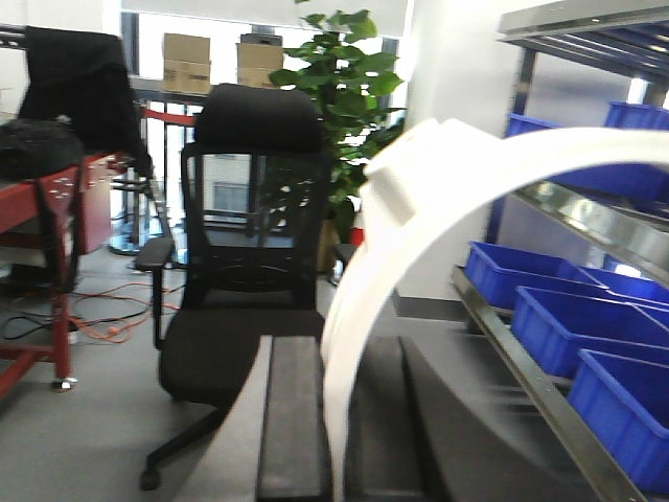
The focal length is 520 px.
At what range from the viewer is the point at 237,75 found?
2681 millimetres

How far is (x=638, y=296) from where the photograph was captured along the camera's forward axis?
226.8cm

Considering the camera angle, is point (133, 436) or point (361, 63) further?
point (361, 63)

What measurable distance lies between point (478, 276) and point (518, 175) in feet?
6.744

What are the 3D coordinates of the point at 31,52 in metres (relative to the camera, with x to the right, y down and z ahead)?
(-1.004, -0.601, 1.739)

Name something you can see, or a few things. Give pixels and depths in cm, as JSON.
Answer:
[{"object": "black office chair", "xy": [246, 263], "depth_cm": 166.1}, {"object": "PVC pipe", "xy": [418, 178], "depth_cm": 10.0}, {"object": "blue bins", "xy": [617, 409], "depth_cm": 120.8}]

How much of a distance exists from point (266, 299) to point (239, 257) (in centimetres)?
17.1

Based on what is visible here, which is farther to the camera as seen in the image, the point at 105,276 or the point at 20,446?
the point at 105,276

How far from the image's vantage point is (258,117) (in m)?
1.581

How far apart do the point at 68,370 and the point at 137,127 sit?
92.7 cm

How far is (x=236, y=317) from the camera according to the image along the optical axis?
157.9cm

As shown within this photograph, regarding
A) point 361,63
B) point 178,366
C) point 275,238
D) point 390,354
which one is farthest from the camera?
point 361,63

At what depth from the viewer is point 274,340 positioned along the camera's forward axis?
101 mm

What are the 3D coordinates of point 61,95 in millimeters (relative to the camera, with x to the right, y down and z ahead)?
(-951, -481, 1824)

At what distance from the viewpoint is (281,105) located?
5.249 feet

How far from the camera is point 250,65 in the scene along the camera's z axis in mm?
2657

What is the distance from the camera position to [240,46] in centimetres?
263.7

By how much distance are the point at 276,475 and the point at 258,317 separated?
5.095ft
